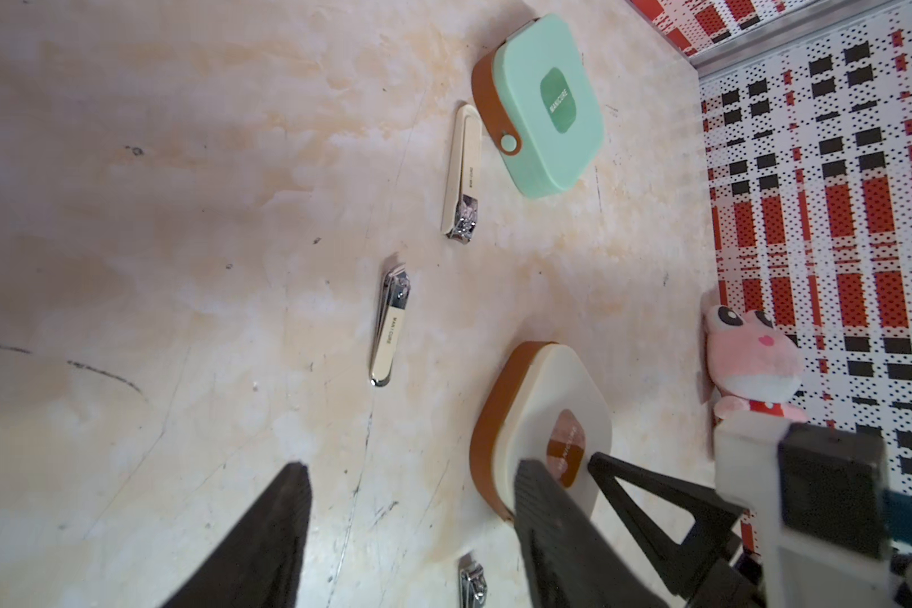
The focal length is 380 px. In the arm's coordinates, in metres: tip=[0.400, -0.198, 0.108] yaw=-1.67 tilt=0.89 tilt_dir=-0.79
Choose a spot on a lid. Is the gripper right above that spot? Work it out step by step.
Lid: at (542, 84)
Spot straight below the gripper: (283, 420)
Gap right in the image ≈ 0.158 m
Gap up in the image ≈ 0.196 m
Image right, in the arm's axes = (cos(yaw), sin(yaw)) = (cos(-1.67), sin(-1.67)) = (-0.099, -0.995)
Image up, in the arm's axes = (-sin(yaw), cos(yaw)) = (0.995, -0.099)
Move = gap right × image right + gap up × image up = 0.158 × (-0.099, -0.995) + 0.196 × (0.995, -0.099) = (0.179, -0.177) m
Target = tip + move = (0.400, -0.198) + (0.179, -0.177) = (0.579, -0.375) m
Distance to move = √(0.179² + (-0.177)²) = 0.252 m
Lined up (within 0.02 m)? 0.252 ≥ 0.02, so no
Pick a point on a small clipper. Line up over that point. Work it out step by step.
Small clipper: at (459, 201)
Spot straight below the gripper: (283, 420)
Gap right in the image ≈ 0.096 m
Gap up in the image ≈ 0.108 m
Image right, in the arm's axes = (cos(yaw), sin(yaw)) = (cos(-1.67), sin(-1.67)) = (-0.099, -0.995)
Image up, in the arm's axes = (-sin(yaw), cos(yaw)) = (0.995, -0.099)
Move = gap right × image right + gap up × image up = 0.096 × (-0.099, -0.995) + 0.108 × (0.995, -0.099) = (0.098, -0.106) m
Target = tip + move = (0.400, -0.198) + (0.098, -0.106) = (0.498, -0.304) m
Distance to move = √(0.098² + (-0.106)²) = 0.144 m
Lined up before the move (within 0.02 m)? 0.144 ≥ 0.02, so no
